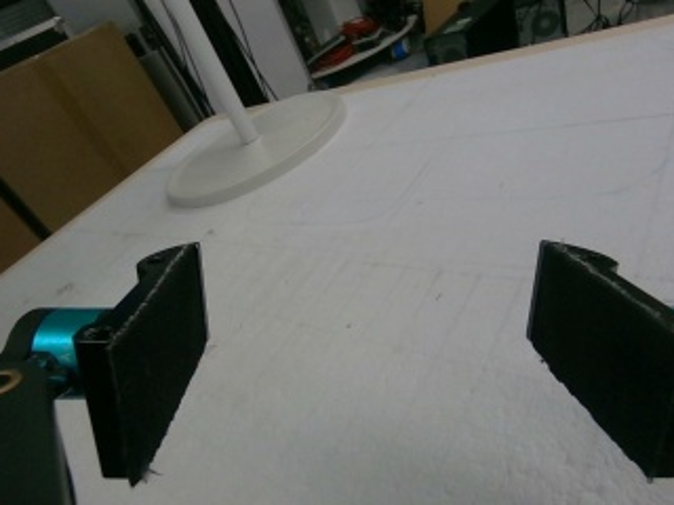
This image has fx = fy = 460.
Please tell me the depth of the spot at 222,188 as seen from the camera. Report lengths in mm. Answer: The camera is 408 millimetres from the spot at 222,188.
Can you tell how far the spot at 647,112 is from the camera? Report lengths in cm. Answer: About 25.6 centimetres from the camera.
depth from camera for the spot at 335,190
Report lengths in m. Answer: It's about 0.338 metres away.
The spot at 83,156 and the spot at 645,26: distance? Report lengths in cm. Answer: roughly 177.8 centimetres
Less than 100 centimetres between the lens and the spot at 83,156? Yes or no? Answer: No.
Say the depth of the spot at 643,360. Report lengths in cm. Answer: It's 7.2 centimetres away.
